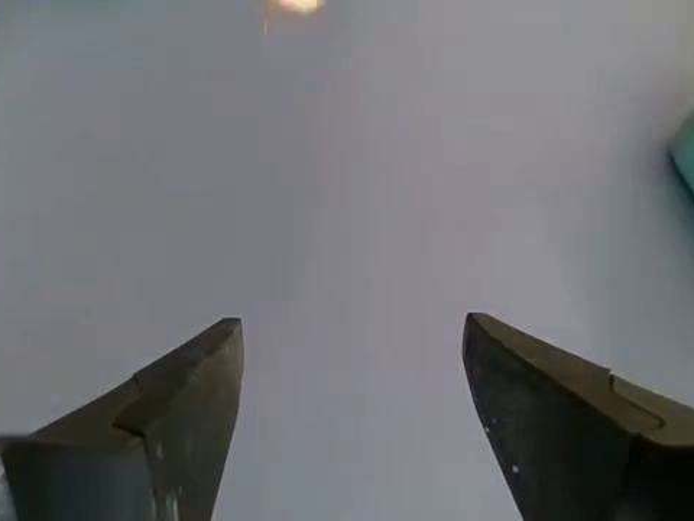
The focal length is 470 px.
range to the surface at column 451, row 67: 38.9 cm
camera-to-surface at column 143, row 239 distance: 31.5 cm
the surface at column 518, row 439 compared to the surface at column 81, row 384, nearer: the surface at column 518, row 439
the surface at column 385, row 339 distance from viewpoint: 29.9 cm
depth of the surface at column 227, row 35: 39.1 cm
